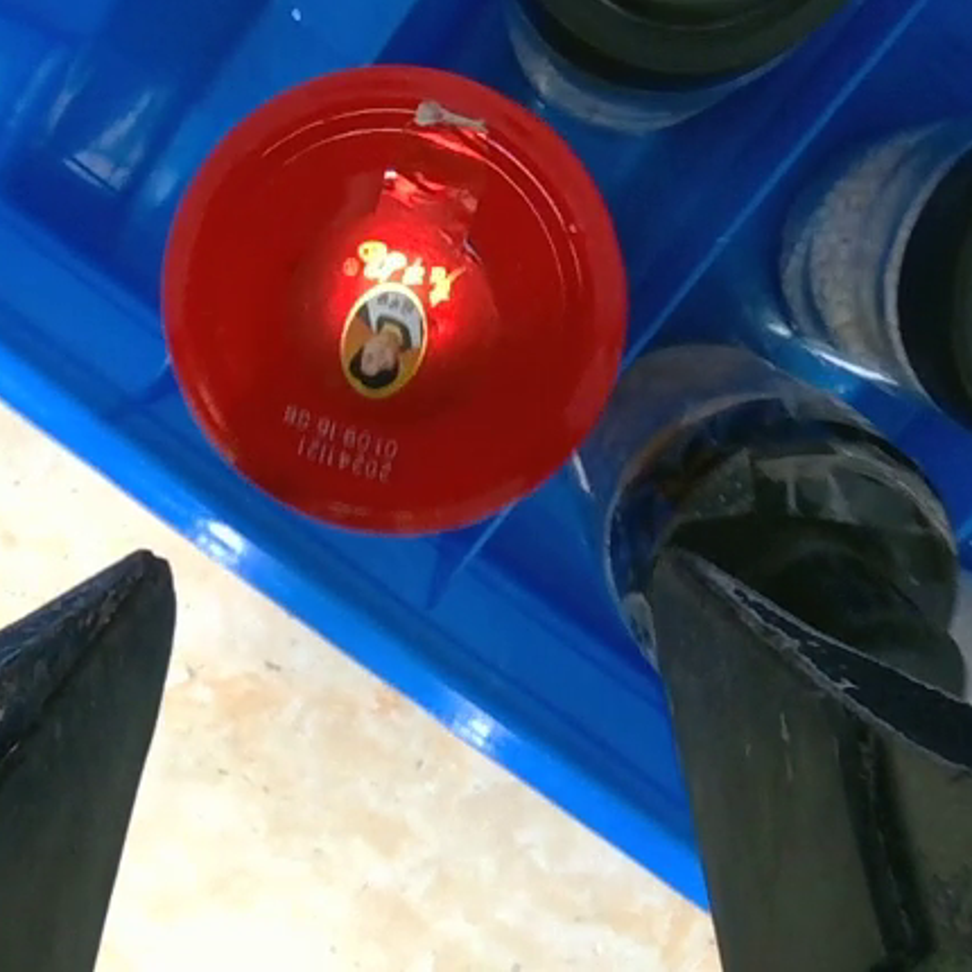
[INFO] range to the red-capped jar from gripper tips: 41 millimeters
